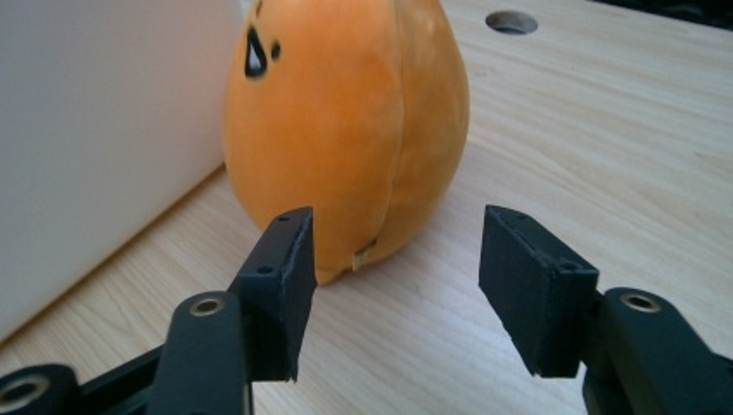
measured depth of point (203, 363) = 0.054 m
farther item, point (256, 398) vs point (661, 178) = point (661, 178)
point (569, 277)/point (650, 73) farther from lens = point (650, 73)
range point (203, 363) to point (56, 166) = 0.157 m
